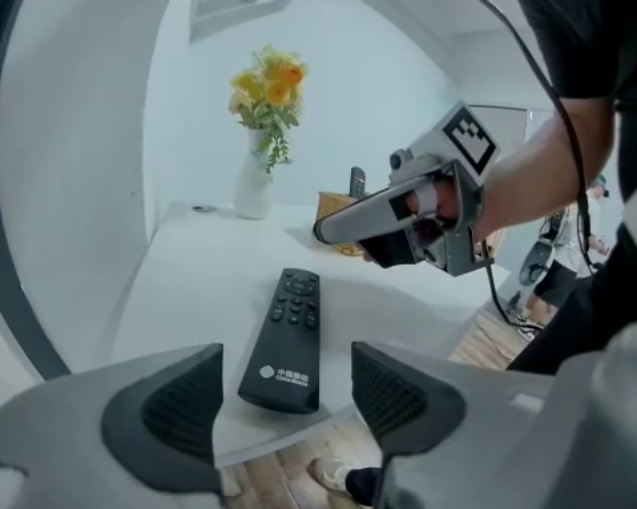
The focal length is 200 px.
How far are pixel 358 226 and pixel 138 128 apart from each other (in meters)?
0.294

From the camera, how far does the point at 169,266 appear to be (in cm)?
19.7

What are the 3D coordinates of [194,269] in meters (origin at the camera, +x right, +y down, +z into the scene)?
(-0.143, 0.018, 0.207)

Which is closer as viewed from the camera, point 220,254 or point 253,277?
point 253,277

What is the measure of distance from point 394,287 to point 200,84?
78.6 centimetres

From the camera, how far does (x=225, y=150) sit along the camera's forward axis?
58.8 centimetres

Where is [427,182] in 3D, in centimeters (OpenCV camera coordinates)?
(9.6, -6.2, 16.2)

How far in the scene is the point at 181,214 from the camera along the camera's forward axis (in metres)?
0.381

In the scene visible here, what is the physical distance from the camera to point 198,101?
1.583 ft

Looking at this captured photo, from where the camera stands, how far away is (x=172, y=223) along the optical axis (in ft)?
1.044

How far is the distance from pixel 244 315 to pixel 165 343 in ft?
0.223

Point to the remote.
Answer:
(283, 342)

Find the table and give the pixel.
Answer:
[186,286]

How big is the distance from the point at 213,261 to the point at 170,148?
0.552 meters

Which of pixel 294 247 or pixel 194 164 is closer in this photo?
pixel 294 247

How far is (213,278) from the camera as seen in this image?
201 millimetres

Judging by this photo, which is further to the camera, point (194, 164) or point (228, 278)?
point (194, 164)

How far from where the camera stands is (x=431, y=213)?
170 mm

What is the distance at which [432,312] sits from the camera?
23.1 cm
